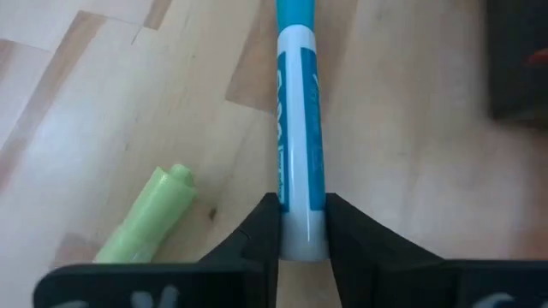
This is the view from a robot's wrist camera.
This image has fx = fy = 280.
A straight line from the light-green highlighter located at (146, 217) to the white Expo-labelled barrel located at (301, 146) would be 62 mm long.
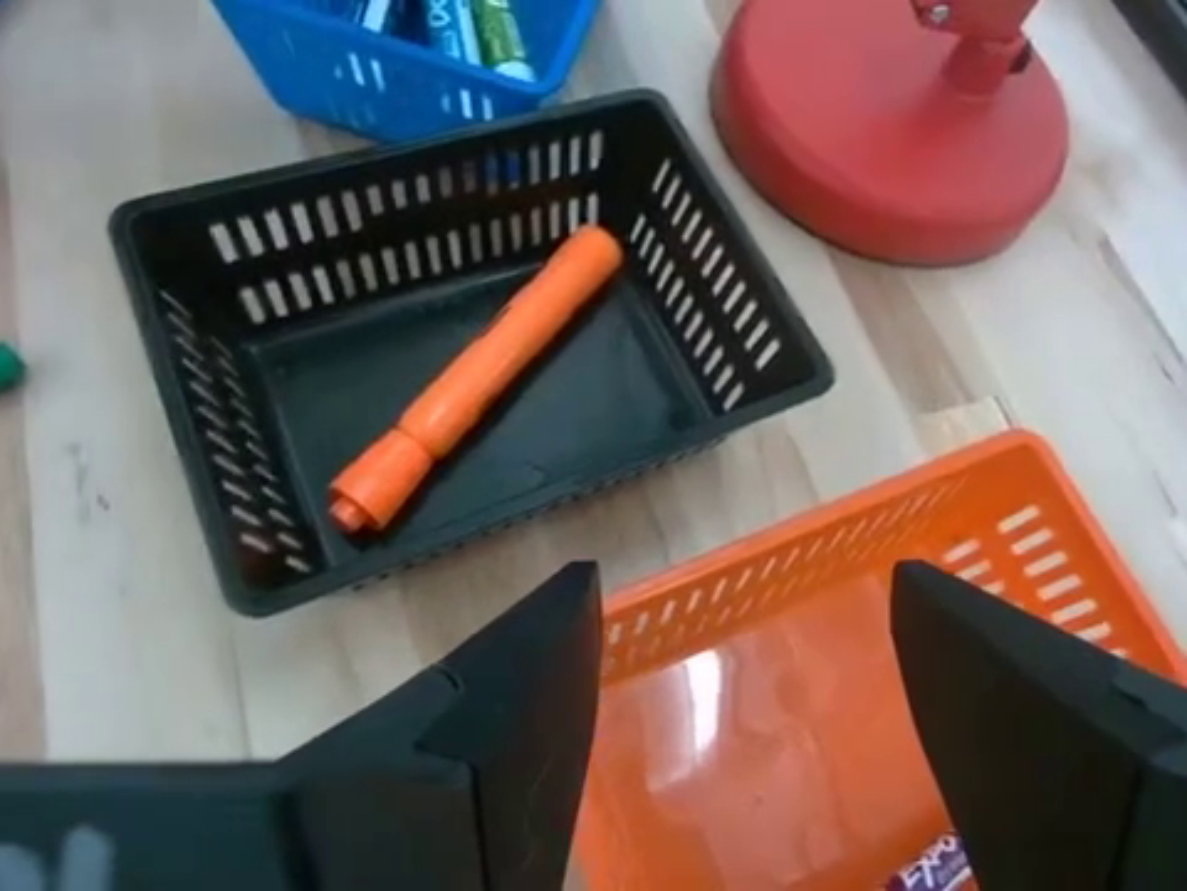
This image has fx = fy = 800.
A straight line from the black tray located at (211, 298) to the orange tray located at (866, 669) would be 216 mm long.
